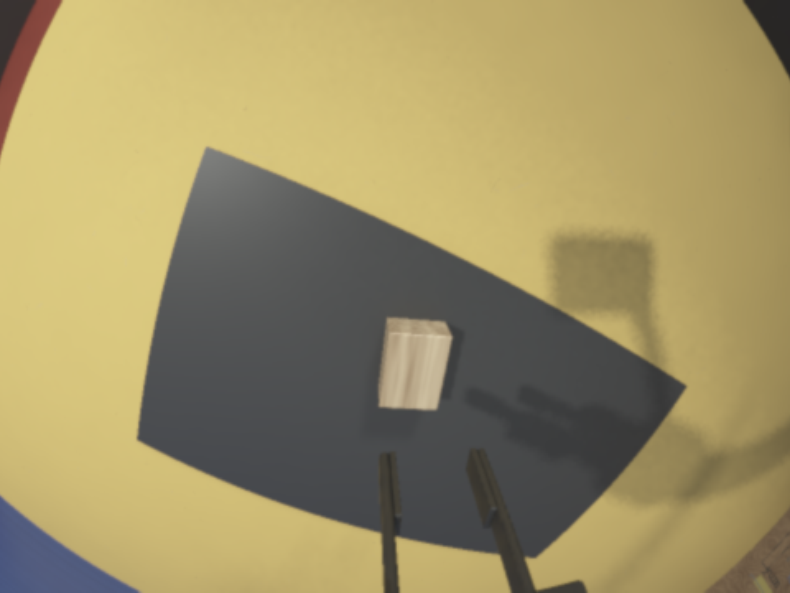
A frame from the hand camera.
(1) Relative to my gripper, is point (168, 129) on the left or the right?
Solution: left
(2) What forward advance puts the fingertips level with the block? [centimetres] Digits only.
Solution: 6.9
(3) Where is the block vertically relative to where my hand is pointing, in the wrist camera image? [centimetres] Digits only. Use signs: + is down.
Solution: -0.4
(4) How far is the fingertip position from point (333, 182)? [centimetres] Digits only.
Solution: 13.7
